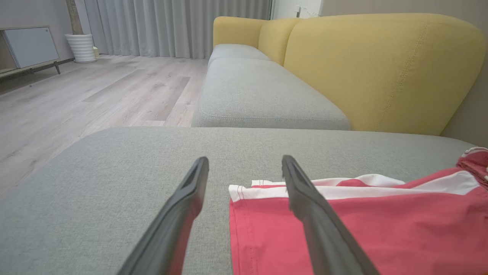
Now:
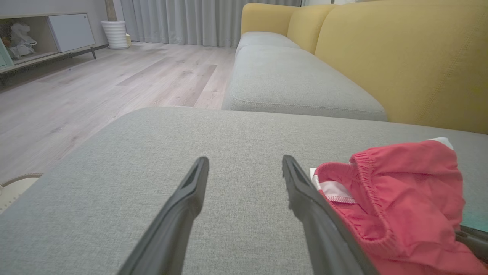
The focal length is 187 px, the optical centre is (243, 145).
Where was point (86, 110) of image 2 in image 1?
[48, 130]
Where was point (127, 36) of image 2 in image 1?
[95, 49]
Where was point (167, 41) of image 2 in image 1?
[138, 53]
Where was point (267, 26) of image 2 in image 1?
[238, 38]
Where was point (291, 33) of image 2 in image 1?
[261, 45]
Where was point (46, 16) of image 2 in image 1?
[2, 31]
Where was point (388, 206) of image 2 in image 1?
hidden
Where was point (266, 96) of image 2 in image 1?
[235, 110]
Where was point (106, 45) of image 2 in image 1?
[72, 59]
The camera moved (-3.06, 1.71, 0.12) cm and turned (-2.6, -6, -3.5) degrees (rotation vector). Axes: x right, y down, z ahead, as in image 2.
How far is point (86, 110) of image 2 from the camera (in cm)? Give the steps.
Same point in image 1: (48, 130)
Lens distortion: too large to triangulate
Depth by eye ≈ 115.4 cm
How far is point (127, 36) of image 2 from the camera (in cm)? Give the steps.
Same point in image 1: (95, 49)
Lens distortion: too large to triangulate
Depth by eye ≈ 286.4 cm
